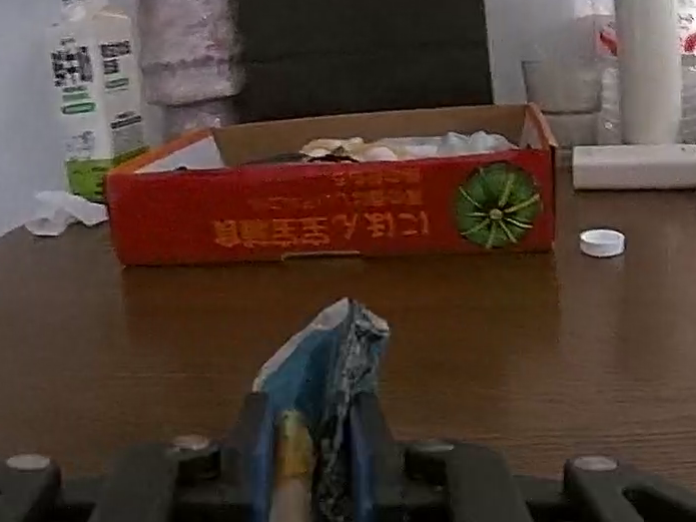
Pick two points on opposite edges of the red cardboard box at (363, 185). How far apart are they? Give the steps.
Actual size ≈ 31.8 cm
Endpoints: (107, 198), (554, 176)
Apparent size = √((554 − 107)² + (198 − 176)²) = 448 px
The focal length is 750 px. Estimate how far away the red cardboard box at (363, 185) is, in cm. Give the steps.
Depth = focal length × actual size / apparent size = 750 × 31.8 / 448 = 53.2 cm
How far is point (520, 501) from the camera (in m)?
0.080
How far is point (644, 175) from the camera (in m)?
0.594
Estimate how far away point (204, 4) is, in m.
0.772
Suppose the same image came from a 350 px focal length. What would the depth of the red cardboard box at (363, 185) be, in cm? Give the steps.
Depth = focal length × actual size / apparent size = 350 × 31.8 / 448 = 24.8 cm
